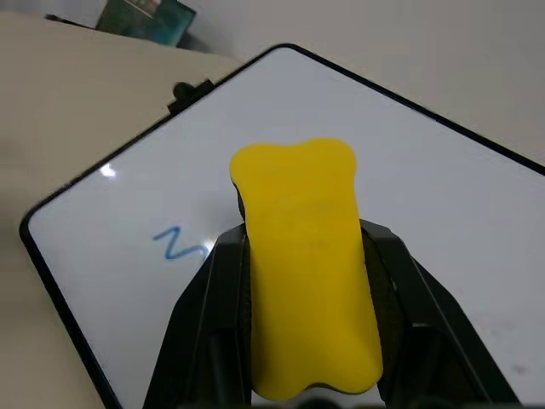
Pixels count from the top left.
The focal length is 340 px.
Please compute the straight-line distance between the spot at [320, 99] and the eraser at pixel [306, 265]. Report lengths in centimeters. 13.3 centimetres
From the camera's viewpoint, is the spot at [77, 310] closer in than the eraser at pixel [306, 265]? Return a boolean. False
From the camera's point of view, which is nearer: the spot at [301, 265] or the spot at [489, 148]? The spot at [301, 265]
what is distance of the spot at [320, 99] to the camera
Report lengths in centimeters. 19.2 centimetres
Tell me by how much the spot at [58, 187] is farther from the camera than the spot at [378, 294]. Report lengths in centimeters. 15.3 centimetres
